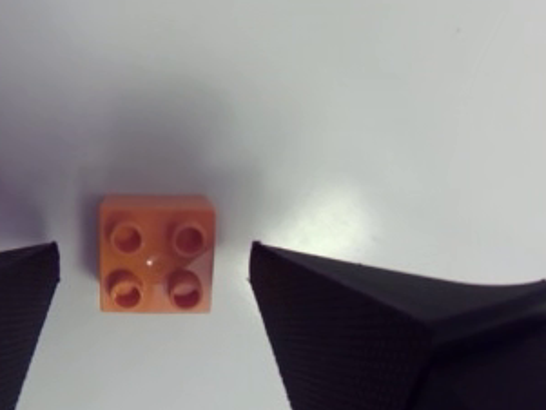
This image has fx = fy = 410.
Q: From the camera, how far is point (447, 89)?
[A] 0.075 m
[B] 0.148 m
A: [B] 0.148 m
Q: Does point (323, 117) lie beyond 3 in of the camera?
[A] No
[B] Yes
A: [B] Yes
